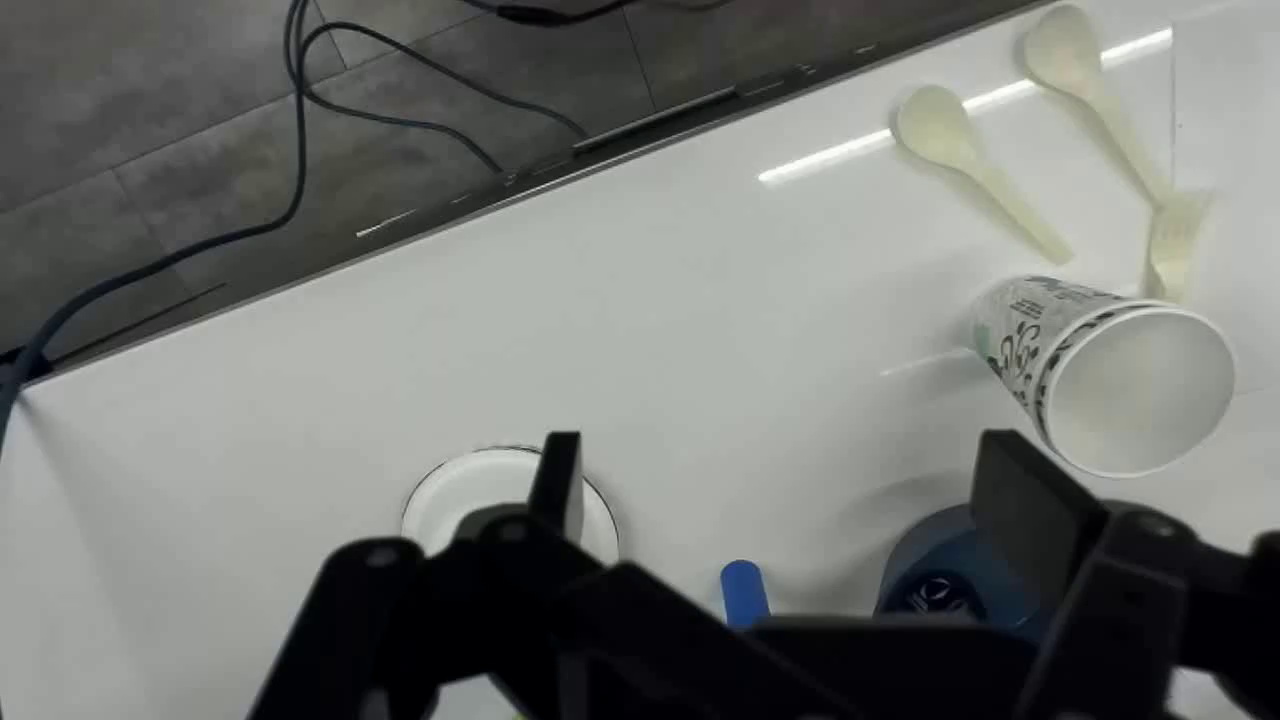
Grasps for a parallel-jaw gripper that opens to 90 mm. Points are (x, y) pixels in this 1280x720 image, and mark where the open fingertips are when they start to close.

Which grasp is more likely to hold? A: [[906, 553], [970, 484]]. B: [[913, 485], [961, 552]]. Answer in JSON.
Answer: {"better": "B", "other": "slips"}

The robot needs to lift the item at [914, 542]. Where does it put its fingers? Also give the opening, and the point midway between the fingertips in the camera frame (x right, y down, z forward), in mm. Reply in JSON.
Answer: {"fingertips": [[895, 512], [920, 570]], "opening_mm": 49, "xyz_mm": [173, 116, 480]}

